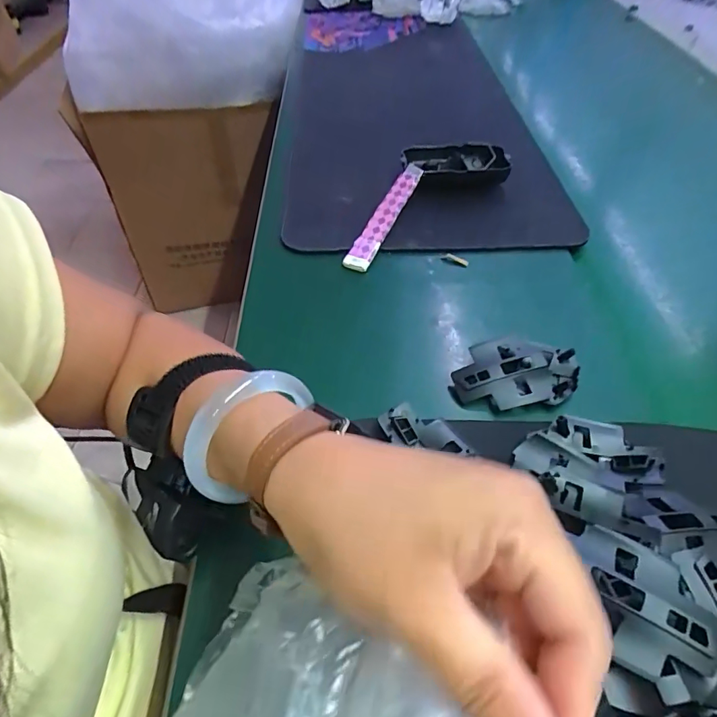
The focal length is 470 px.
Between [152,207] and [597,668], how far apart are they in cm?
128.3

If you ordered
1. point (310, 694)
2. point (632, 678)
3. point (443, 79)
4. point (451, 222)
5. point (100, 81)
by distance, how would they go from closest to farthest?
1. point (310, 694)
2. point (632, 678)
3. point (451, 222)
4. point (443, 79)
5. point (100, 81)

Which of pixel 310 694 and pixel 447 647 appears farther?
pixel 310 694

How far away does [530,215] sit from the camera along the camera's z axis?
478 millimetres

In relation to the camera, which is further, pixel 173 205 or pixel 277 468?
pixel 173 205

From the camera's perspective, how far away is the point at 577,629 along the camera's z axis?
0.12 m

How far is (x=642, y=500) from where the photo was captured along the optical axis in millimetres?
268

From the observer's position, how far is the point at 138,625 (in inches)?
11.81

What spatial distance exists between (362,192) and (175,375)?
3.660ft

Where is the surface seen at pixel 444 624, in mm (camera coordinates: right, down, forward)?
(23, 71, 126)

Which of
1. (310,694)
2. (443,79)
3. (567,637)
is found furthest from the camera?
(443,79)

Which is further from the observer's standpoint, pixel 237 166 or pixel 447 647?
pixel 237 166

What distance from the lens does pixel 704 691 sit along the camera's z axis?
0.20 m

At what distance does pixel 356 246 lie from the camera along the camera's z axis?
41.8 centimetres

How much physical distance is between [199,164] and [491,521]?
107.2cm

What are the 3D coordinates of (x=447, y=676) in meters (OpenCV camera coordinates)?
(0.024, 0.085, 0.126)

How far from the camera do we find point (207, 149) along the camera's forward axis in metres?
0.98

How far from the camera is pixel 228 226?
1163 mm

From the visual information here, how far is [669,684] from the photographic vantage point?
0.644ft

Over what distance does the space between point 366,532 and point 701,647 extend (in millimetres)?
170

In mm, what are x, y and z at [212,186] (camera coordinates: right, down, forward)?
(-330, -390, 1069)

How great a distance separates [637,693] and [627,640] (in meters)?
0.02

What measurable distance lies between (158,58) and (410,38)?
1.395 ft
